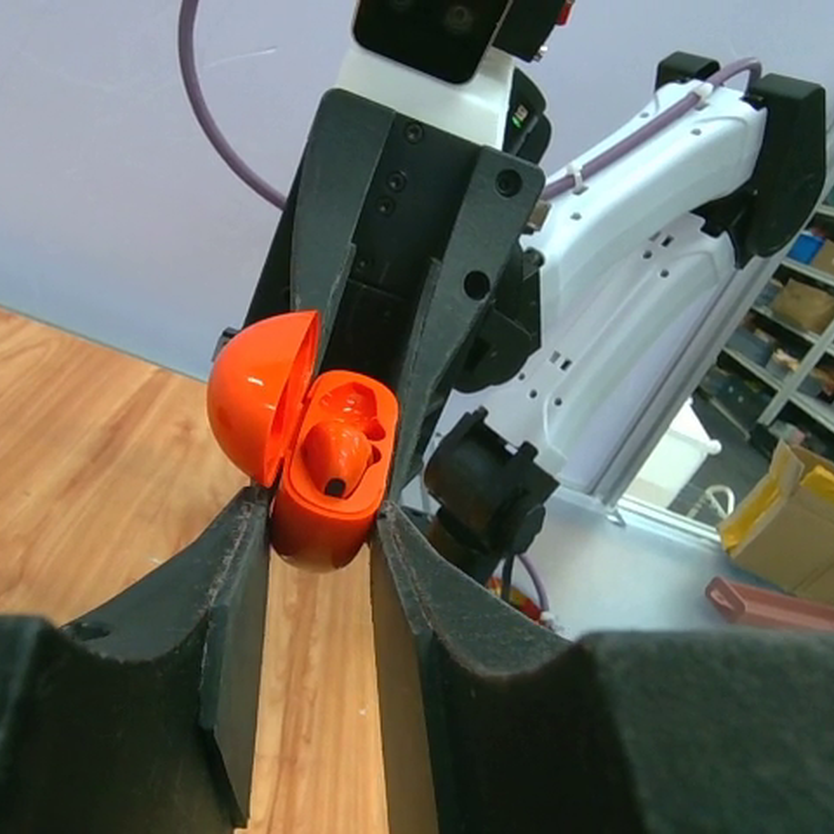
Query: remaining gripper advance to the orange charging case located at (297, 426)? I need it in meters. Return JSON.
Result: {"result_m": 0.005}
